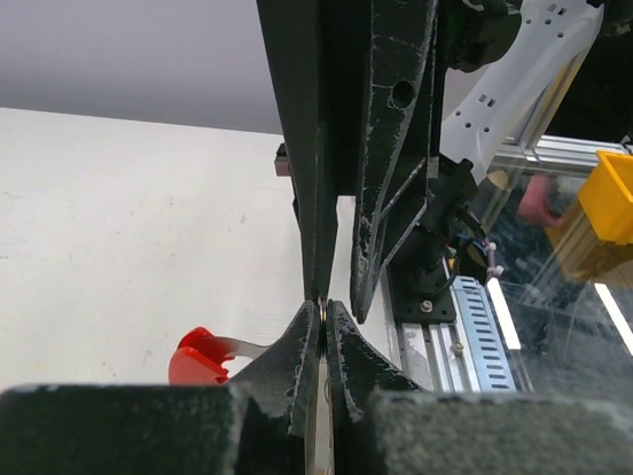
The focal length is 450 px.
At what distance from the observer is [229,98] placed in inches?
28.45

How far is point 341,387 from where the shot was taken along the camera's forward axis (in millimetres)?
77

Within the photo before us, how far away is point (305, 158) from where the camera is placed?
16.3 centimetres

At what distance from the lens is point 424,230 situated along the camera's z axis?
477 millimetres

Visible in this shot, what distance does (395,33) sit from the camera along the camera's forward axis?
0.494ft

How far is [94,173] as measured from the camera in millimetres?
596

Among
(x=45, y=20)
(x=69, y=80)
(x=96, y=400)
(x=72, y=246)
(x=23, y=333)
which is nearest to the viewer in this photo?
(x=96, y=400)

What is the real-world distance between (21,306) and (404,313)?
38.8 cm

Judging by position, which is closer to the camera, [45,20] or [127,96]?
[45,20]

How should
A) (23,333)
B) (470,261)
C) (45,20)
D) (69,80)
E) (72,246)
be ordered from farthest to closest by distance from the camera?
(69,80) > (45,20) > (470,261) > (72,246) > (23,333)

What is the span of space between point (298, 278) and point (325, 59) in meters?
0.36

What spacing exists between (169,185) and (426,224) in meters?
0.34

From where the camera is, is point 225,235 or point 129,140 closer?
point 225,235

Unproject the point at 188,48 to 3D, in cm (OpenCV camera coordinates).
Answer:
(-18.6, -27.5, 66.9)

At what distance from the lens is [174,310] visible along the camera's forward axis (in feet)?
1.51

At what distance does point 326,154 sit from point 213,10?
559 mm

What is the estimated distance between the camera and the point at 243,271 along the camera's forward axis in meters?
0.51

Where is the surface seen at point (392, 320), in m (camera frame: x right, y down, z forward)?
(0.083, 0.091, 0.486)

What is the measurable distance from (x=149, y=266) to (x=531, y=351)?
1.399ft

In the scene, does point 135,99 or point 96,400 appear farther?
point 135,99

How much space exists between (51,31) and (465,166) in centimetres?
60.9

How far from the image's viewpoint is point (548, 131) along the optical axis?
1952 mm

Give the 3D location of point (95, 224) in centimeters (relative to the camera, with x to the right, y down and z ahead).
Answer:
(-25.9, -1.5, 53.1)
